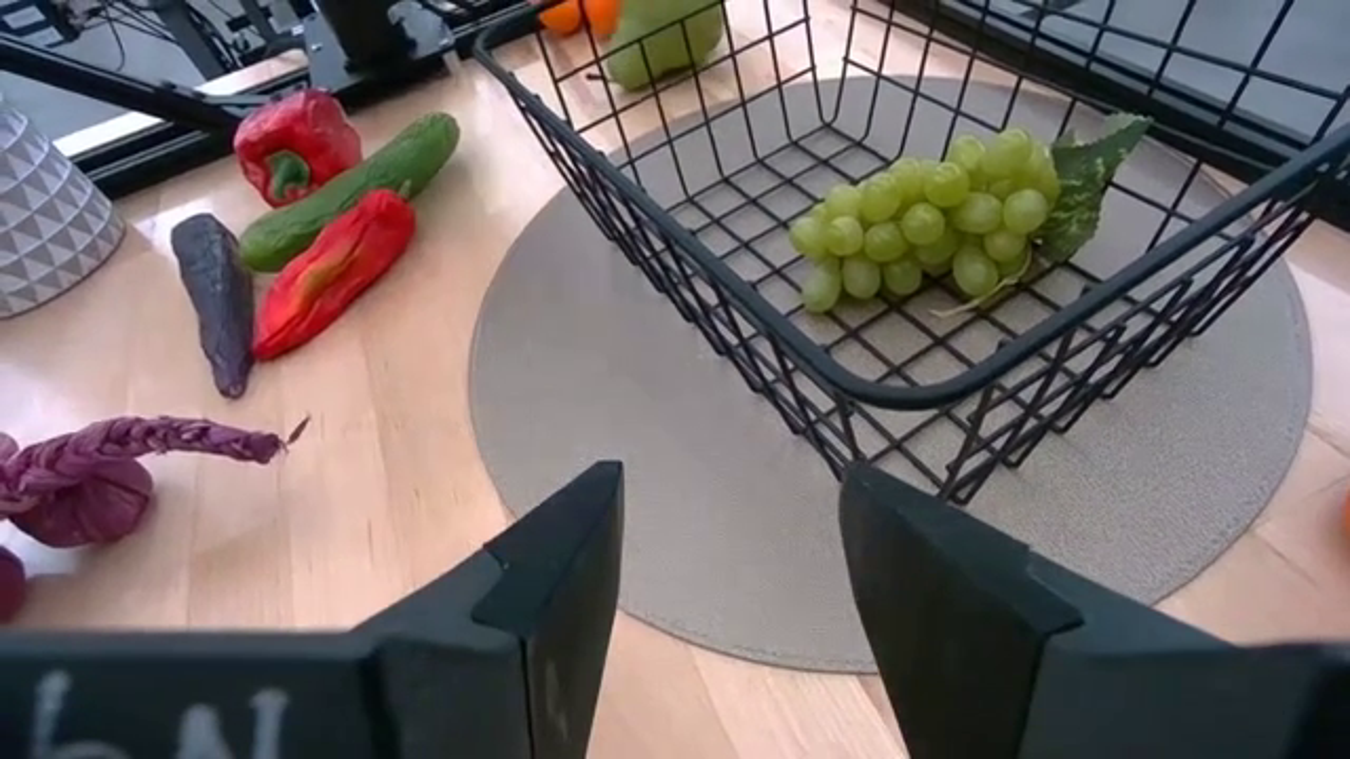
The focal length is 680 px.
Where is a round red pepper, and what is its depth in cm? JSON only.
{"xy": [298, 140], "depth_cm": 44.2}
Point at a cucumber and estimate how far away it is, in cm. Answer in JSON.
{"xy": [410, 159], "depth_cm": 44.2}
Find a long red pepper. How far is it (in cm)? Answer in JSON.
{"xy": [359, 245], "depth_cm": 39.1}
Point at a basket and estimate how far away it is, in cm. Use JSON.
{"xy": [846, 382], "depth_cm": 13.4}
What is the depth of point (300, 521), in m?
0.297
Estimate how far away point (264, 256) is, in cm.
41.0
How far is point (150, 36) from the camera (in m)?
2.282
